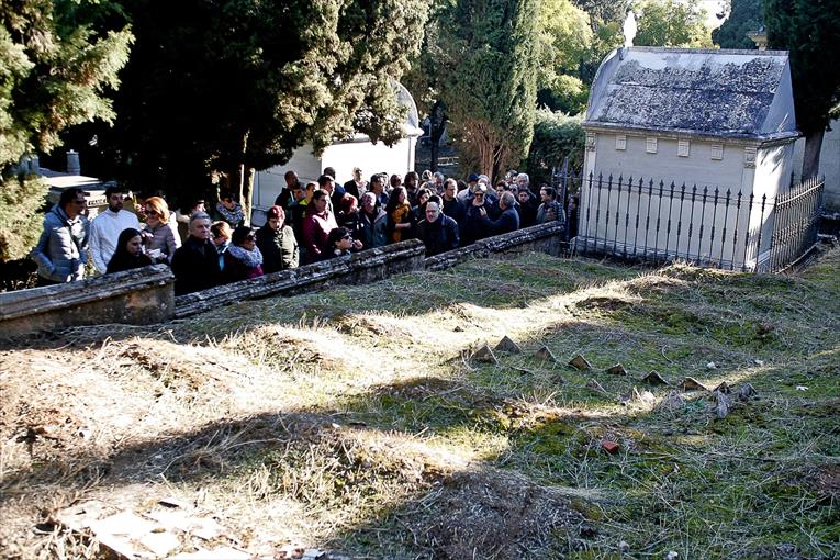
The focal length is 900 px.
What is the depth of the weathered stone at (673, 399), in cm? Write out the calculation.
Endpoints: (657, 404), (685, 404)
True span ≈ 21.1 cm
Apparent span = 685 − 657 = 28 px
Depth = focal length × true span ÷ apparent span = 900 × 21.1 ÷ 28 = 678.2 cm
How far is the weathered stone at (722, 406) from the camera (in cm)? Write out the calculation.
Endpoints: (720, 391), (721, 418)
True span ≈ 20.0 cm
Apparent span = √((721 − 720)² + (418 − 391)²) = 27 px
Depth = focal length × true span ÷ apparent span = 900 × 20.0 ÷ 27 = 666.7 cm
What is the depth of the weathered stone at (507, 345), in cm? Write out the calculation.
Endpoints: (493, 348), (520, 348)
True span ≈ 24.0 cm
Apparent span = 520 − 493 = 27 px
Depth = focal length × true span ÷ apparent span = 900 × 24.0 ÷ 27 = 800.0 cm
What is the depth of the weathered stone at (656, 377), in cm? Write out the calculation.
Endpoints: (643, 376), (669, 384)
True span ≈ 22.0 cm
Apparent span = √((669 − 643)² + (384 − 376)²) = 27 px
Depth = focal length × true span ÷ apparent span = 900 × 22.0 ÷ 27 = 733.3 cm
